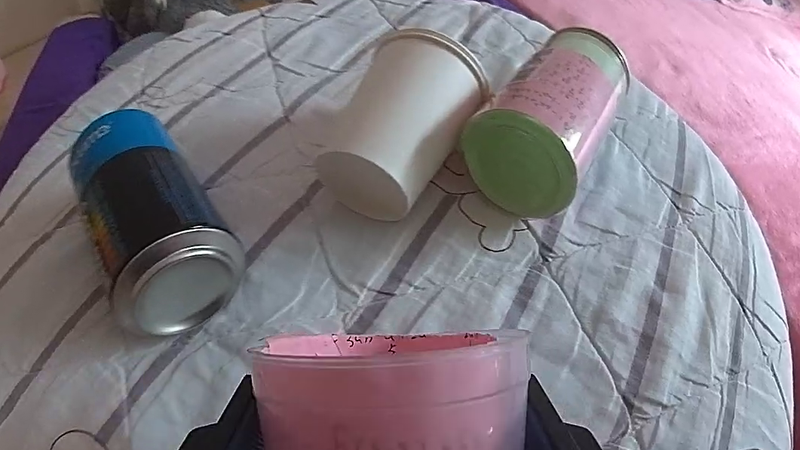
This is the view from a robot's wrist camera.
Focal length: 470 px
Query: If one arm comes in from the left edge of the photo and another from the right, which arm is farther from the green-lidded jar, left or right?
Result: Left
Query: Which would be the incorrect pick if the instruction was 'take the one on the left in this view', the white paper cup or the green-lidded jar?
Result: The green-lidded jar
